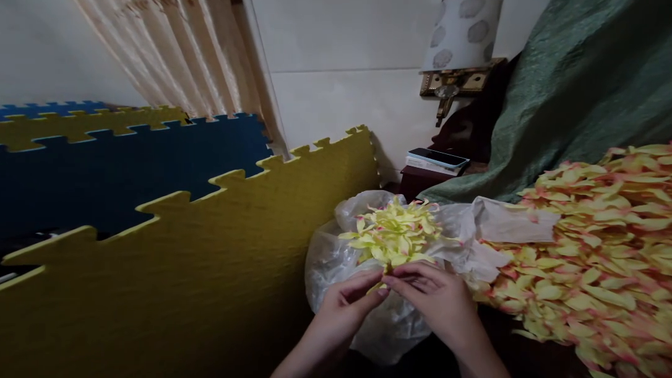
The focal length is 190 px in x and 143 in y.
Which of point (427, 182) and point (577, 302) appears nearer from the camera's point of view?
point (577, 302)

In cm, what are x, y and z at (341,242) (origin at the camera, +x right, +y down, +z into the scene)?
(1.3, 14.9, 40.3)

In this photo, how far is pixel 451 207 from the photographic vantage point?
445 mm

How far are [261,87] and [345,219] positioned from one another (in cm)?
83.9

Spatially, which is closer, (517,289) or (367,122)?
(517,289)

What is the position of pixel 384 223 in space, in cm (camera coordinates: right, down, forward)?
(9.2, 8.5, 35.7)

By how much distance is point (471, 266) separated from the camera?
335 mm

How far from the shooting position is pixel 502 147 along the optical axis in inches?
14.53

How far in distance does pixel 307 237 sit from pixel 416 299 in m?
0.275

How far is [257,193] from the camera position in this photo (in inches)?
12.88

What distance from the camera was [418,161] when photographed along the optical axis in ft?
1.792

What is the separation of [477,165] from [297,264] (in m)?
0.572

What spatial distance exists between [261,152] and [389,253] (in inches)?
33.54

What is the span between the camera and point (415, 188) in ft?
1.962

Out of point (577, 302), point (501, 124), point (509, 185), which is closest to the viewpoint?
point (577, 302)

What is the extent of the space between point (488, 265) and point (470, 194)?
0.210 meters

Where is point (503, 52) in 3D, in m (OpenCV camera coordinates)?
(0.362, -0.390, 0.392)

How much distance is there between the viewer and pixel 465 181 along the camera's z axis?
45.2 cm

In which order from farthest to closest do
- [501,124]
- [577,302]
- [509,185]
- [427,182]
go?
1. [427,182]
2. [509,185]
3. [501,124]
4. [577,302]

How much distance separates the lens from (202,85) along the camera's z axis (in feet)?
3.021

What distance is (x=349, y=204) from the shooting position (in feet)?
1.512

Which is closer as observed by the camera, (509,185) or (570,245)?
(570,245)

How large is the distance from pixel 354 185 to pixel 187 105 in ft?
3.958
